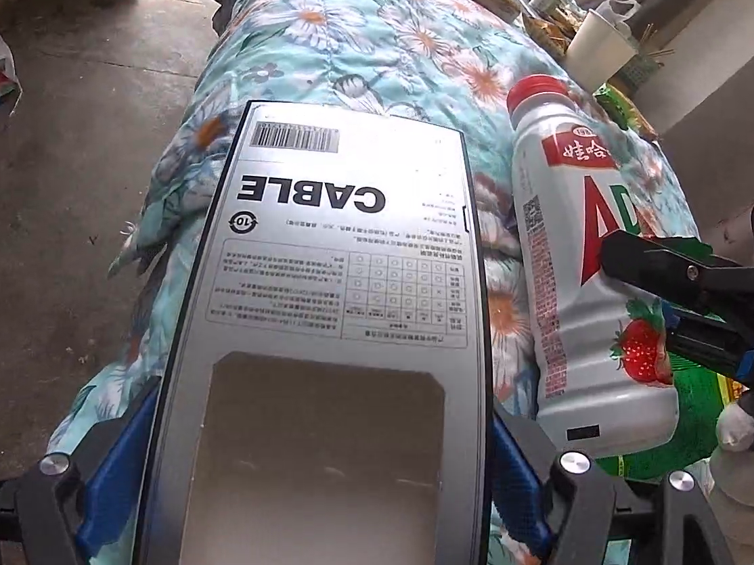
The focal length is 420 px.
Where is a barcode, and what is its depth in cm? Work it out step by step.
Location: (297, 137)
Edge pixels: (254, 133), (338, 140)
Span in the image = sqrt((338 - 254)^2 + (140 - 133)^2) = 84 px
Physical span ≈ 2.8 cm
Depth = focal length * physical span / span in the image = 420 * 2.8 / 84 = 14.0 cm
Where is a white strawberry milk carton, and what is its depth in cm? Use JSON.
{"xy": [605, 396], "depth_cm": 12.3}
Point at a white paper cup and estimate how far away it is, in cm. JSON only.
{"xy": [597, 51], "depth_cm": 32.5}
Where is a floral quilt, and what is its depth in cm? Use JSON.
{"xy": [327, 27], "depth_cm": 21.1}
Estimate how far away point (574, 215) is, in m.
0.154
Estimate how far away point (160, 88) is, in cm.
79.3
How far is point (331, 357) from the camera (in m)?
0.101
